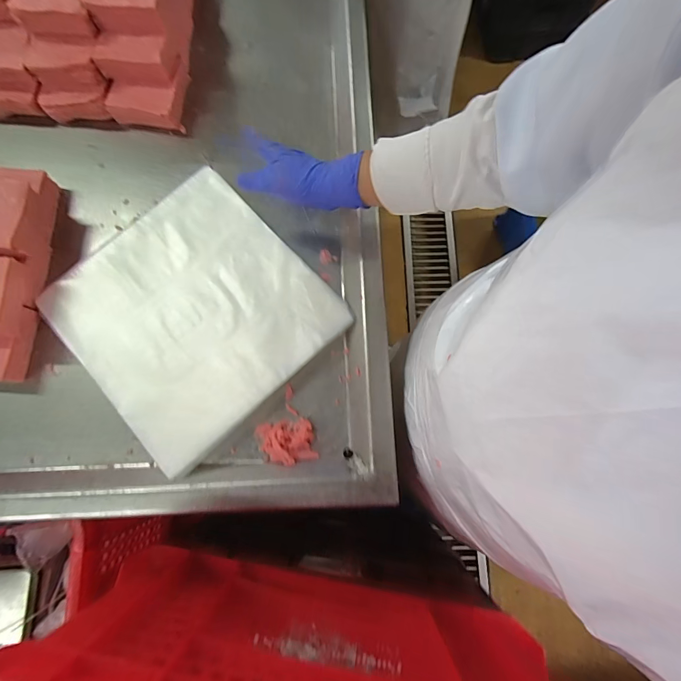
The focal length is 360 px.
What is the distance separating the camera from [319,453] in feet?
1.398

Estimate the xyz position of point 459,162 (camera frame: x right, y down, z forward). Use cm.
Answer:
(10.6, -15.8, 32.0)

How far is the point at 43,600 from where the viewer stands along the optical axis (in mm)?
563

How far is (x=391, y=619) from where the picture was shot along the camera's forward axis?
396 millimetres

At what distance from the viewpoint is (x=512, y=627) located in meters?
0.424

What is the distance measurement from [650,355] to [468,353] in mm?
106

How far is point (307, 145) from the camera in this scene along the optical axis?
21.02 inches

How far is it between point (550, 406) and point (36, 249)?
0.582m

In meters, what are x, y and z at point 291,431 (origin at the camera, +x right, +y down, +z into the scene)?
(-0.058, 0.108, 0.425)

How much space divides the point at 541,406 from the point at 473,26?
84.10 inches

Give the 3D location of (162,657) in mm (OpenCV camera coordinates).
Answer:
(-139, 247, 282)

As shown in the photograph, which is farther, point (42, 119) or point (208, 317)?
point (42, 119)

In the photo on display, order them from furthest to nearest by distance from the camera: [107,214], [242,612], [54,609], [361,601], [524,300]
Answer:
[54,609]
[107,214]
[361,601]
[242,612]
[524,300]

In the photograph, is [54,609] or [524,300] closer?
[524,300]

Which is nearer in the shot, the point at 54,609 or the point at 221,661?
the point at 221,661

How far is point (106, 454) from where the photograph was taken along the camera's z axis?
431 mm

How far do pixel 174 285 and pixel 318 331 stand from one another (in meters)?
0.199

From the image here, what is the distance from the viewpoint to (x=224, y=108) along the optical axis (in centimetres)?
53.5

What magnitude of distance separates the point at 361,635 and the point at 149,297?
0.457 meters

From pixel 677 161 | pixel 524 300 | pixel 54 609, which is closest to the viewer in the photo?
pixel 677 161

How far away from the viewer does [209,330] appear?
17.76 inches

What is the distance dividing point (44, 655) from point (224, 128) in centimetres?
60.2

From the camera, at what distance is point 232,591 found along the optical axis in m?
0.407
